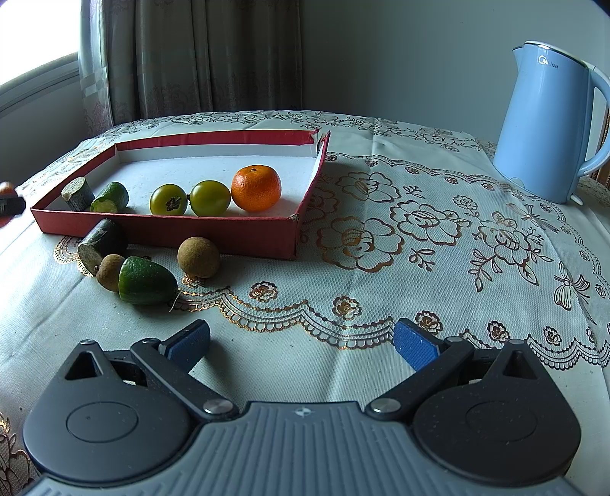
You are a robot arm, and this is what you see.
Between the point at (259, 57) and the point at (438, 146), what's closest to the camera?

The point at (438, 146).

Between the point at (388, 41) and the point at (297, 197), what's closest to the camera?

The point at (297, 197).

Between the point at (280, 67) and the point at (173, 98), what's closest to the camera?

The point at (173, 98).

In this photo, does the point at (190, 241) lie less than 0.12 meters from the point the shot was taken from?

No

